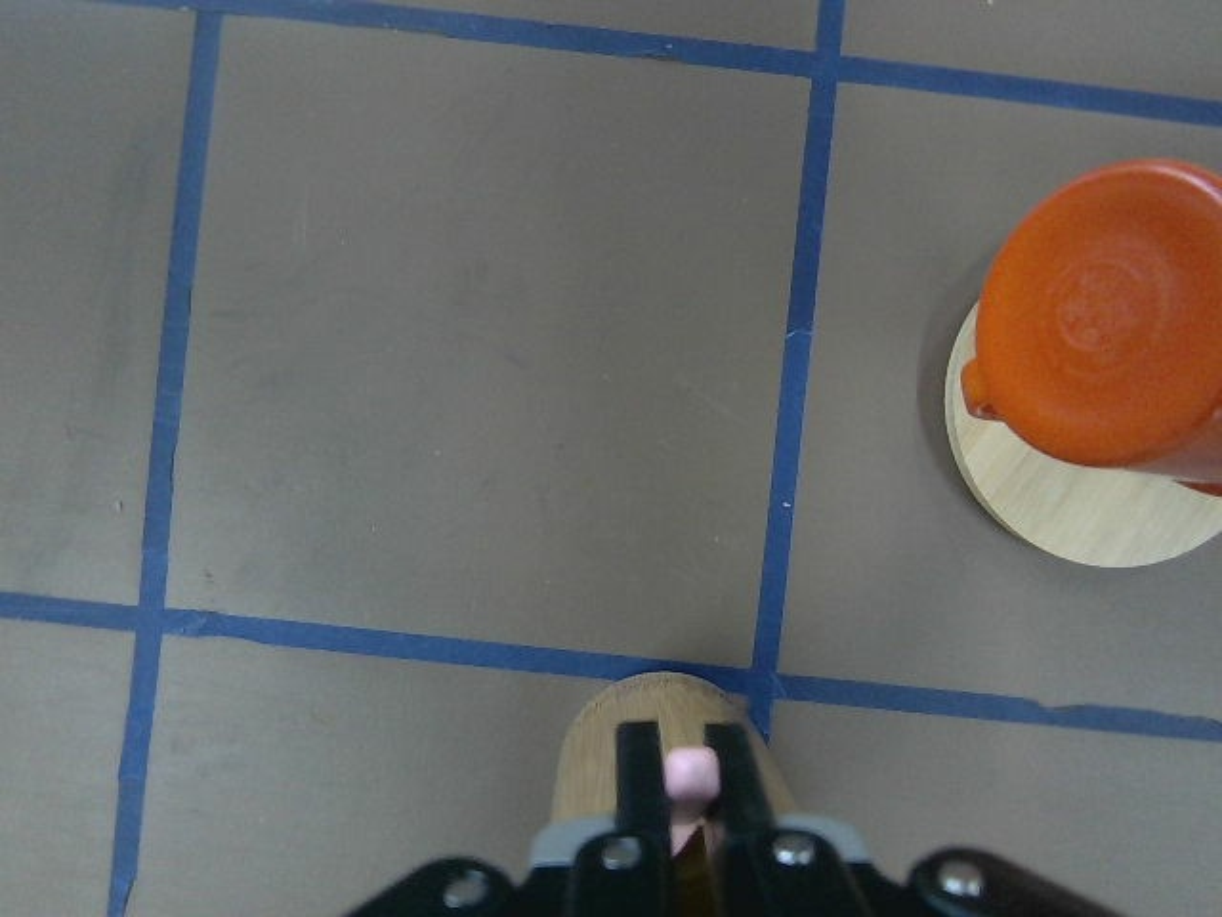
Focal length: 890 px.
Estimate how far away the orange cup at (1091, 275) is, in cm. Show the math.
True span ~ 6.3 cm
Endpoints: (1091, 172), (1091, 465)
Span in the image = 465 - 172 = 293 px
Distance = focal length * true span / span in the image = 890 * 6.3 / 293 = 19.1 cm
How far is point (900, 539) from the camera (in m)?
0.342
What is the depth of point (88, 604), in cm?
33.9
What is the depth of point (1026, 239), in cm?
20.4
